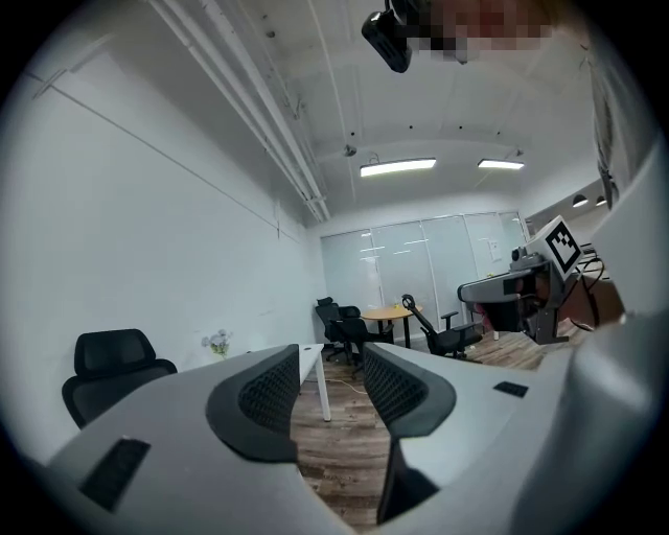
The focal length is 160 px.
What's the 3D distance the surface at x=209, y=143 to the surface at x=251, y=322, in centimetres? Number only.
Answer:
161.6
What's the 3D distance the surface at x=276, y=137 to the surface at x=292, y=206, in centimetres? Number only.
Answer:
158.0
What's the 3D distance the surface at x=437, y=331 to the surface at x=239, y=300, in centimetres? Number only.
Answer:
350.8
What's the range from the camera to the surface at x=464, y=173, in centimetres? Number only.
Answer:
294.0
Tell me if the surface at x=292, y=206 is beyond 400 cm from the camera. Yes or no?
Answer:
No
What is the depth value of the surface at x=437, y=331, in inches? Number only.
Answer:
109.8
